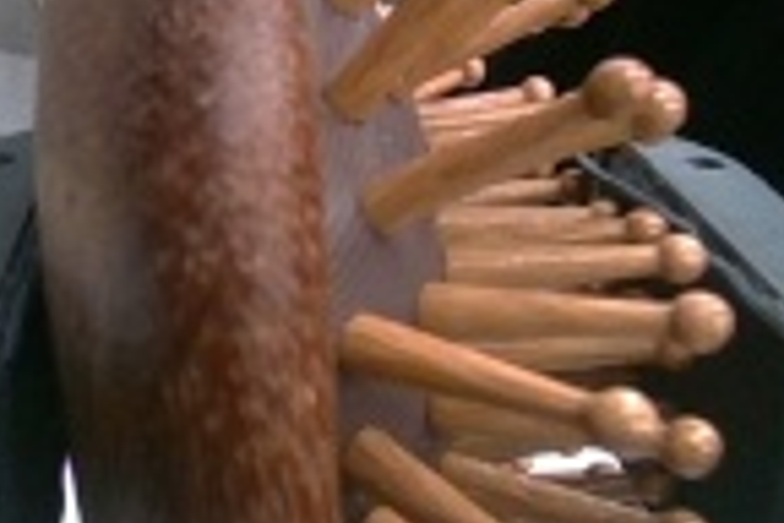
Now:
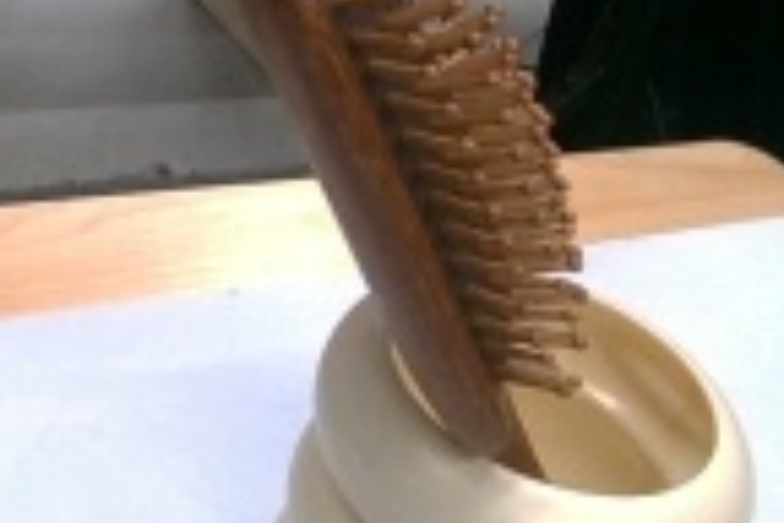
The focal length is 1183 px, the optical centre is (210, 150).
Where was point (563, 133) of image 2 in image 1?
hidden
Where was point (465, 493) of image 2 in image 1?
out of view
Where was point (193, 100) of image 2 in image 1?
out of view
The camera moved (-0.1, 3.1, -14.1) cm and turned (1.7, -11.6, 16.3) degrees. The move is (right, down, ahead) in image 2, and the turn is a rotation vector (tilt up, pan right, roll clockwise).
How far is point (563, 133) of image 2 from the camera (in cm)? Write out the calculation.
Match in image 1: hidden, so can't triangulate
Estimated depth ≈ 156.0 cm
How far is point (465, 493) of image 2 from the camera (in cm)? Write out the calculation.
Match in image 1: out of view, so can't triangulate
Estimated depth ≈ 24.3 cm
